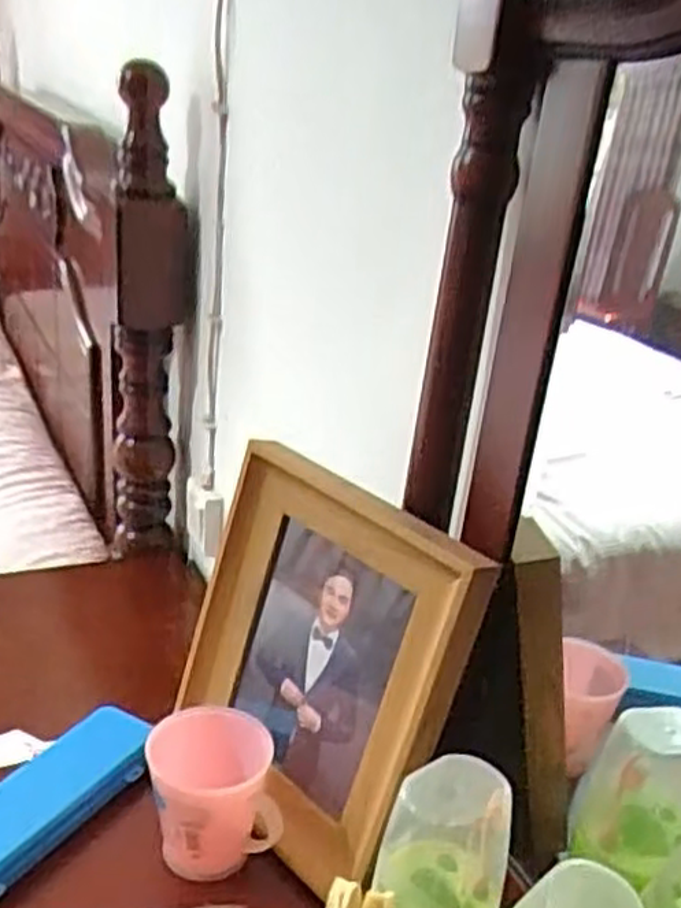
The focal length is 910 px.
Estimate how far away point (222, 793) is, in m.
0.671
